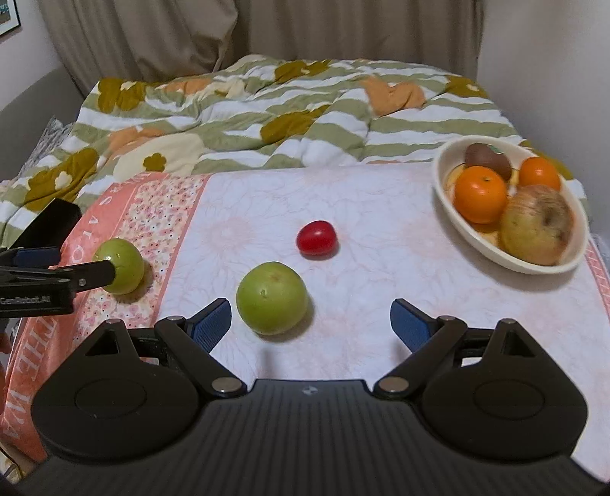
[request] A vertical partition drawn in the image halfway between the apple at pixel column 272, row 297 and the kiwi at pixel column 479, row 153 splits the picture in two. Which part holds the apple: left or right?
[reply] Left.
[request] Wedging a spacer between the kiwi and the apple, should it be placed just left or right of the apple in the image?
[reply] Right.
